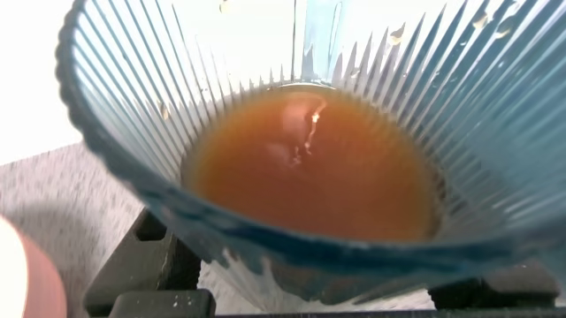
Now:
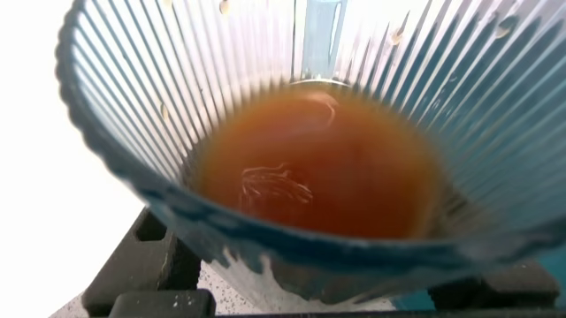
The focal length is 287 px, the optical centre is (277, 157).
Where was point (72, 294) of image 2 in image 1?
[22, 151]
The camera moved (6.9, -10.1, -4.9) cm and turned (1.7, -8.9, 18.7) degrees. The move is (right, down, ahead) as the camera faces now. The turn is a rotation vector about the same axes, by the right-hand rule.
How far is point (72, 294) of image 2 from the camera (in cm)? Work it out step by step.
In image 1: (22, 151)
Lens distortion: small
Without the rotation = (22, 151) rotated by (-1.7, 8.9, -18.7) degrees = (102, 226)
Parallax in y = 226 - 294 = -68 px
Pixels from centre = 226 - 157 = 69 px
Depth = (focal length × move down - pixels from centre × move ahead) / parallax = (287 × (-10.1) - 69 × (-4.9)) / (-68) = (-2898.7 - (-338.1)) / (-68) = -2560.6 / (-68) = 37.7 cm
